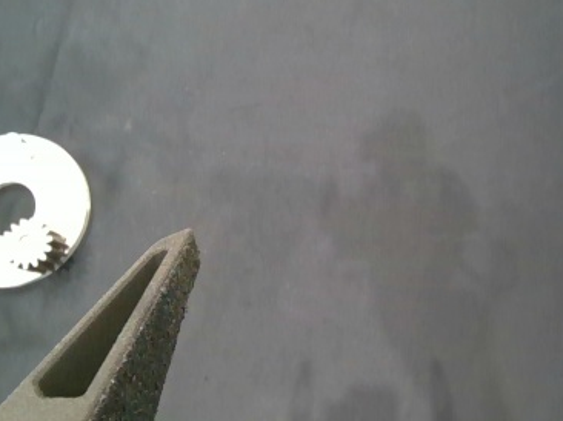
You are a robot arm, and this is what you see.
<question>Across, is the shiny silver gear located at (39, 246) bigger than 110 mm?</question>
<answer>no</answer>
